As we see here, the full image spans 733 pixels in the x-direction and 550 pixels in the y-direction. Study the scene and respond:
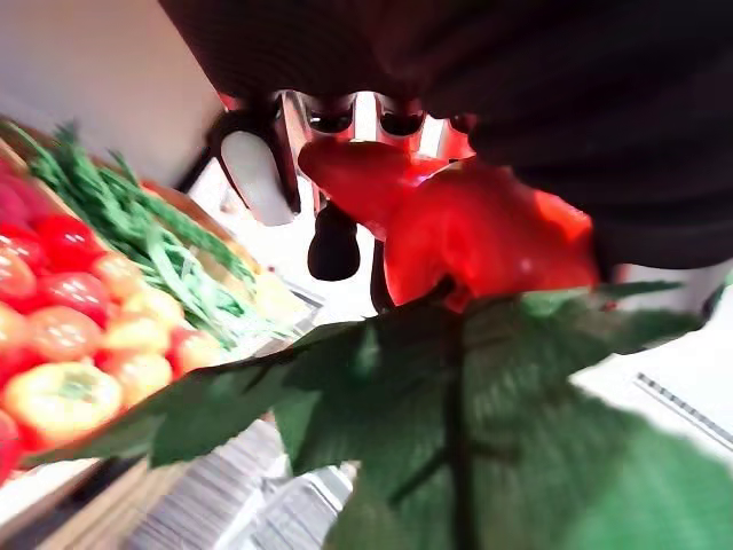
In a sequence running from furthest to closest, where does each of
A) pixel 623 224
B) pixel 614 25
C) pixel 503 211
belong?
1. pixel 503 211
2. pixel 623 224
3. pixel 614 25

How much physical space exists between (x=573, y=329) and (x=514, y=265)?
19 mm

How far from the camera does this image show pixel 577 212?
8.0cm

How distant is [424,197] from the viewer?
9.7 cm

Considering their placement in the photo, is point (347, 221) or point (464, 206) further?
point (347, 221)

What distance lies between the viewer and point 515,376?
6.7 centimetres

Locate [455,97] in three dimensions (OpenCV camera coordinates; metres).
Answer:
(0.013, -0.031, 0.057)

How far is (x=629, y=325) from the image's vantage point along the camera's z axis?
7.1 centimetres

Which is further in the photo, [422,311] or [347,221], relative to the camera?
[347,221]

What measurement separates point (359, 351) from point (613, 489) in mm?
59

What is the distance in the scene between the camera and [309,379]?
9.2 centimetres

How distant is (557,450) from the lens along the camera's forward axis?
0.206 feet

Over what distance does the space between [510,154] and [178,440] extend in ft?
0.34

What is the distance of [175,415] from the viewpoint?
96mm

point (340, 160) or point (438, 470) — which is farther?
point (340, 160)

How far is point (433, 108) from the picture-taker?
6.2 cm

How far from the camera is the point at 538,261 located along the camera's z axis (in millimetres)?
79

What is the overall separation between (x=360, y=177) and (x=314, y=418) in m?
0.08

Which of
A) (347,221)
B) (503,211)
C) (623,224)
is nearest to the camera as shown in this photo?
(623,224)

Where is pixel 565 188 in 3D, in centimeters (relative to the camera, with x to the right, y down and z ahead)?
(3.3, -1.7, 6.1)

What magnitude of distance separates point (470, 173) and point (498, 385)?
0.05 metres

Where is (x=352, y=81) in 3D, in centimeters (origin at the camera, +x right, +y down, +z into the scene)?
(-0.5, -4.4, 7.5)

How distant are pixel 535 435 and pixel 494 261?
0.04 metres
